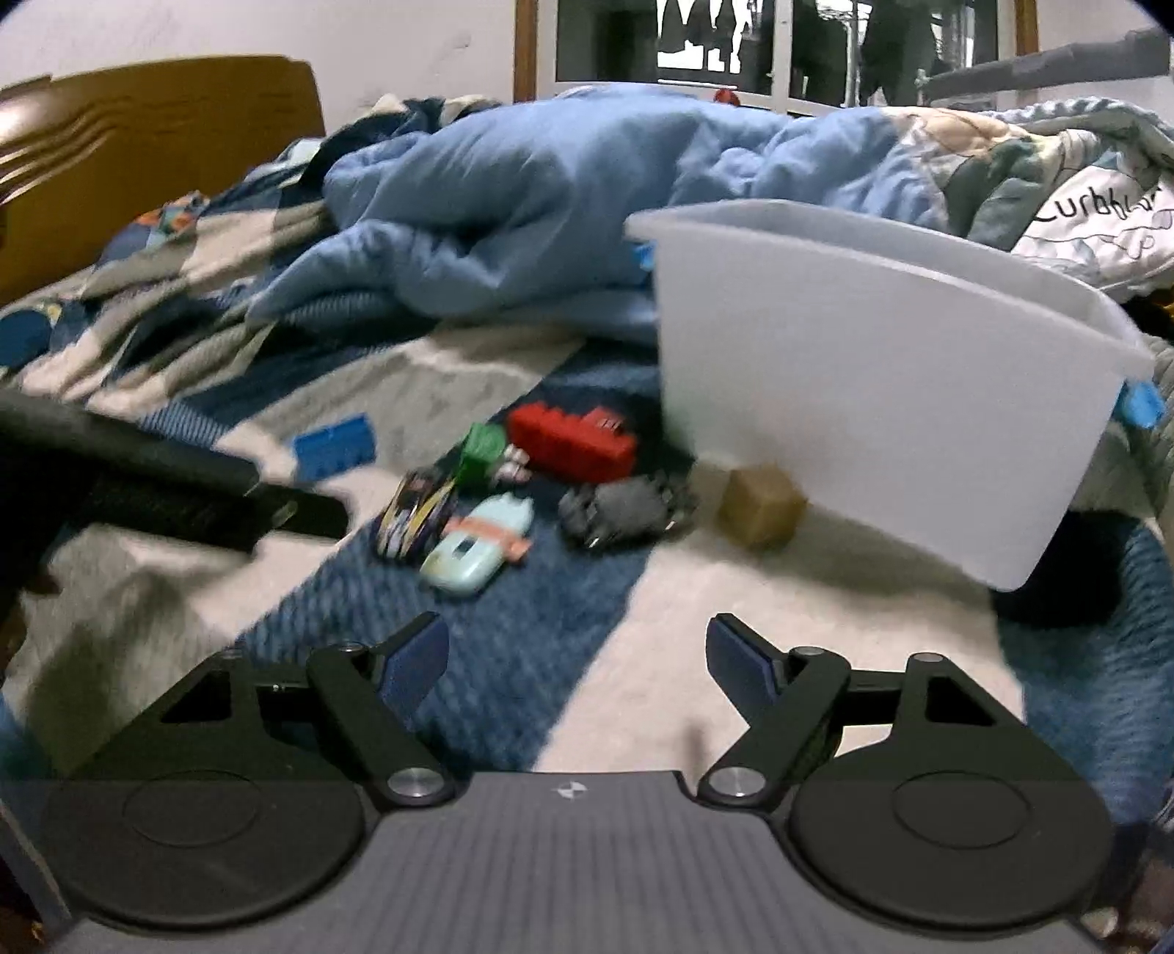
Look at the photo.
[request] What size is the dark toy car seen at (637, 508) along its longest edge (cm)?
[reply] 6.6
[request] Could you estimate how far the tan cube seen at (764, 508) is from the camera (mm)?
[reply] 238
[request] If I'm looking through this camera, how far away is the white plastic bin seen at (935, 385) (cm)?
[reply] 19.4
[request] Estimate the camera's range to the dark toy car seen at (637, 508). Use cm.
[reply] 25.4
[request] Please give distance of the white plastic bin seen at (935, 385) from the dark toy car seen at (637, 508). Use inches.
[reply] 5.8
